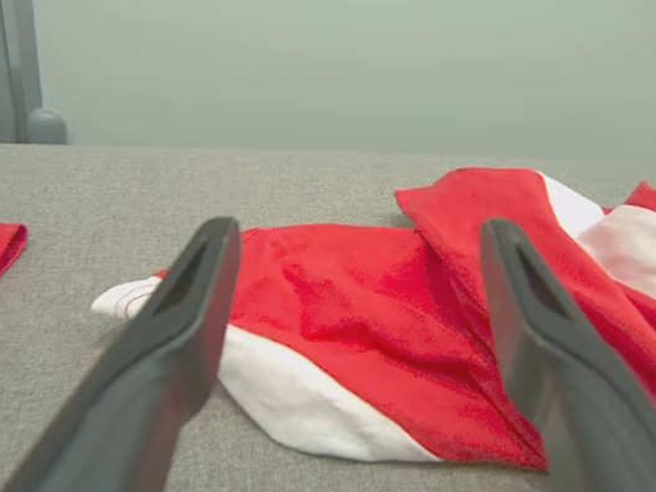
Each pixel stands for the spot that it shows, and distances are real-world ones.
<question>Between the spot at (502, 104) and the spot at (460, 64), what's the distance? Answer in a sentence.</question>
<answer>The 3D distance between the spot at (502, 104) and the spot at (460, 64) comes to 8.0 centimeters.</answer>
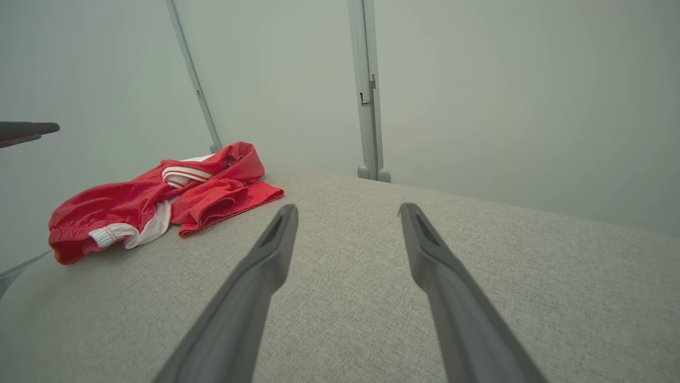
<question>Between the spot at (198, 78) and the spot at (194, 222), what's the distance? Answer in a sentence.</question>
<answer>The 3D distance between the spot at (198, 78) and the spot at (194, 222) comes to 108.4 centimeters.</answer>
